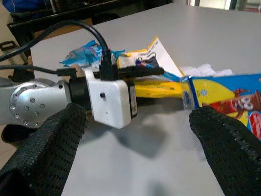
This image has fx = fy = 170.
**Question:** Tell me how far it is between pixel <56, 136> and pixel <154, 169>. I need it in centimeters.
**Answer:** 14.5 cm

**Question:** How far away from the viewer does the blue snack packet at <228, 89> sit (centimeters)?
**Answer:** 18.6 cm

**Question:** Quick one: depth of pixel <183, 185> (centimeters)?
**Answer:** 16.2 cm

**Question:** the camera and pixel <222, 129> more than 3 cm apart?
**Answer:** Yes

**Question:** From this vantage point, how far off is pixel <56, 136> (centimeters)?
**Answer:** 6.7 cm

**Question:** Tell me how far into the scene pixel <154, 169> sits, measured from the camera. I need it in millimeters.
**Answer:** 183 mm

